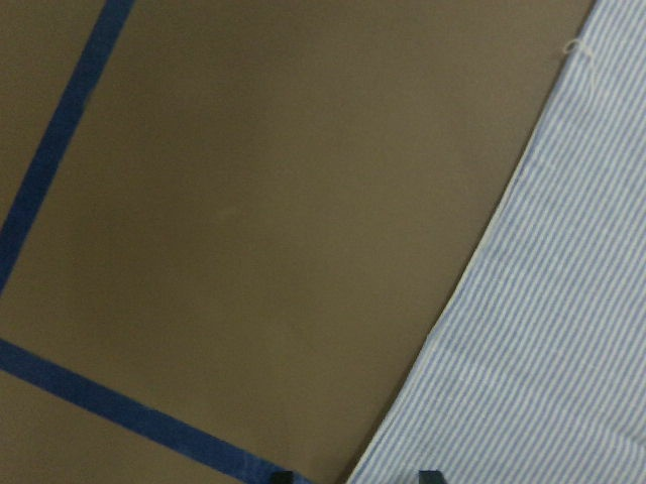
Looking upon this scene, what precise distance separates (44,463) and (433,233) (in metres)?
0.156

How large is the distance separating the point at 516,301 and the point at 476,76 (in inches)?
3.10

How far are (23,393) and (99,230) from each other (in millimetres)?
63

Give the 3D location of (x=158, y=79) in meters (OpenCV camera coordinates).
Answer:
(-0.059, -0.059, 0.168)

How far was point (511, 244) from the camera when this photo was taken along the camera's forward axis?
0.519 ft

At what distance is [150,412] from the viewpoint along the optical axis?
0.161 meters

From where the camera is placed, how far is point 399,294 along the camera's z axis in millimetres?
160

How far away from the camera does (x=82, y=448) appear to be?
0.161 m

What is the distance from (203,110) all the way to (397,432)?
0.129 meters

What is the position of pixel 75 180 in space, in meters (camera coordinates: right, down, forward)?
(-0.088, -0.023, 0.167)

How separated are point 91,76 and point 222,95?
4.9cm

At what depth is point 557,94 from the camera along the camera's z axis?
160 millimetres

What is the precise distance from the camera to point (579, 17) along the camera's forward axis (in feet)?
0.534

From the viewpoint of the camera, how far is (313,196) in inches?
6.42

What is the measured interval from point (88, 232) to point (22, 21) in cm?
8.3

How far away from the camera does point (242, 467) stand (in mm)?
159

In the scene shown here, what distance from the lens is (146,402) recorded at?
0.529 feet

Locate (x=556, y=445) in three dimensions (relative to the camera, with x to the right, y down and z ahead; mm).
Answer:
(77, 66, 154)
